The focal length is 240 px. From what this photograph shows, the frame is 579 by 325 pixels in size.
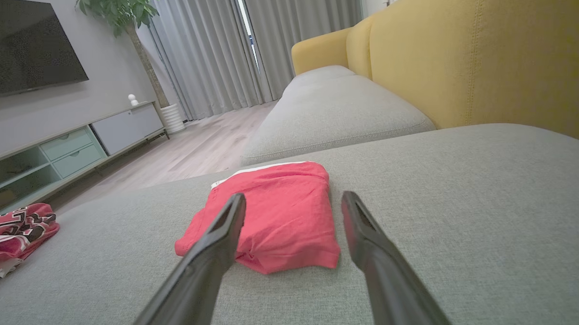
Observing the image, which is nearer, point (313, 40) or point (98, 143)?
point (98, 143)

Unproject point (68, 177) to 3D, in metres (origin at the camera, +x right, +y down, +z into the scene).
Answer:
(-1.735, 0.118, 1.803)

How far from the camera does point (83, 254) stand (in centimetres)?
32.3

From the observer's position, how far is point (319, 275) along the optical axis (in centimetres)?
20.2

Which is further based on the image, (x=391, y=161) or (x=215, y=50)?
(x=215, y=50)

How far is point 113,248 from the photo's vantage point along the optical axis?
1.038ft

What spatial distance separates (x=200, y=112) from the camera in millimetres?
3993

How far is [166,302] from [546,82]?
72.2cm

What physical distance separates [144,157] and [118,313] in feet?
8.75

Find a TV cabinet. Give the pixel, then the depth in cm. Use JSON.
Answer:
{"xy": [78, 142], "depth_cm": 193.9}

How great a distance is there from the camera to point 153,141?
316.9 cm

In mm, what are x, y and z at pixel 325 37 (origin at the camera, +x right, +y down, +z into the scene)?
(379, -1320, 2599)

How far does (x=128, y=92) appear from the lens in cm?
298.8

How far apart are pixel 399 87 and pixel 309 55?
193.2 centimetres

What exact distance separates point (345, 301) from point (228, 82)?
394.5 centimetres

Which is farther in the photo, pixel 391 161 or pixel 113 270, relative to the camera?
pixel 391 161

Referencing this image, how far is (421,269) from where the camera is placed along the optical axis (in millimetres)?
185

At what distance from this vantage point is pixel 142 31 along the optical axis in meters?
3.45
